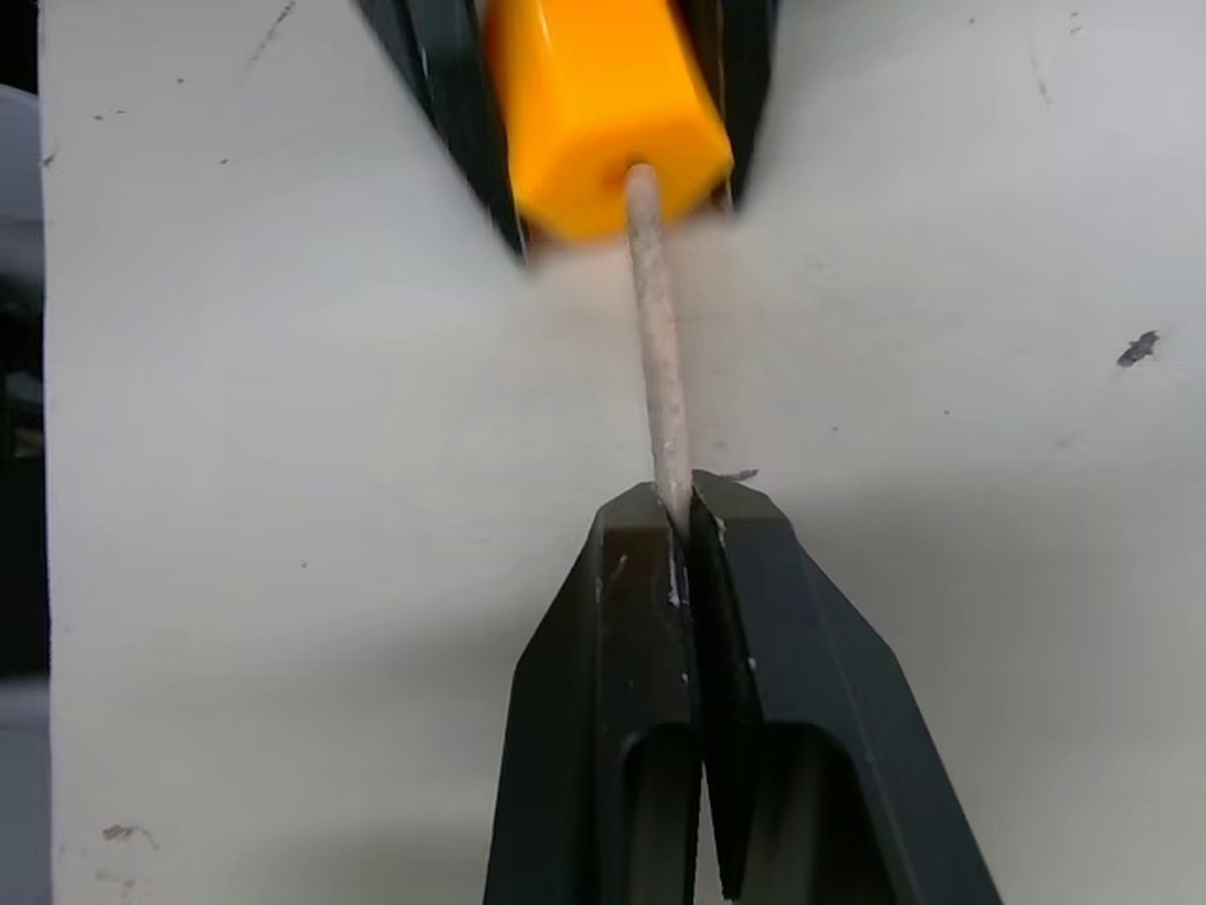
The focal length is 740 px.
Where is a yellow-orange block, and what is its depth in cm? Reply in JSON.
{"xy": [596, 76], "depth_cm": 9.2}
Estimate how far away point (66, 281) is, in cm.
12.2
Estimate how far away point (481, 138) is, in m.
0.100
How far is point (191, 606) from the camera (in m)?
0.106
